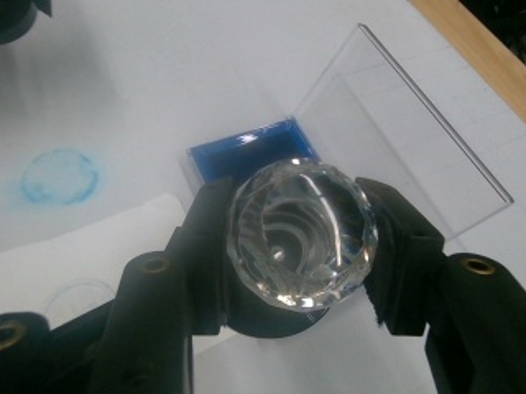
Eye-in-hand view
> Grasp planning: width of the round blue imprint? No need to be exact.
Approximately 48mm
